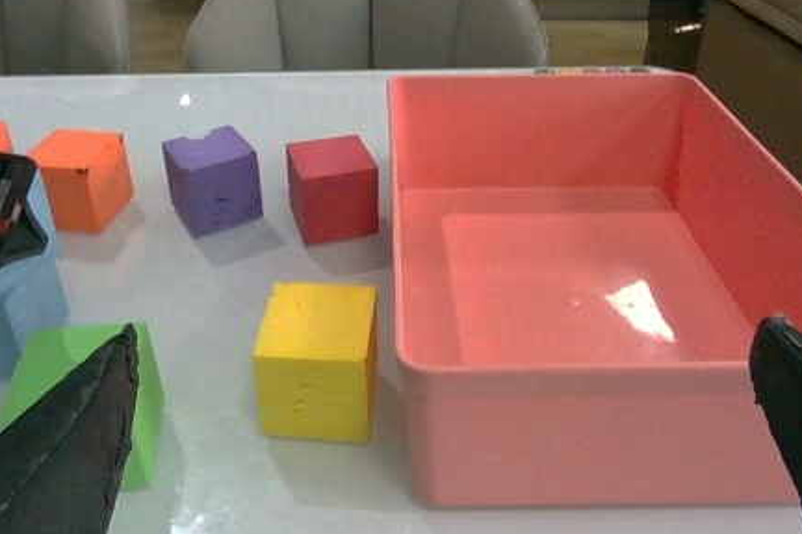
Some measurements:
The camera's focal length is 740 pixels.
[INFO] the yellow foam cube at (x=318, y=336) side-to-side offset from the gripper axis (centimetres; count left as positive): 2.7
[INFO] the yellow foam cube at (x=318, y=336) along-axis offset from the jaw tips (centimetres): 22.1
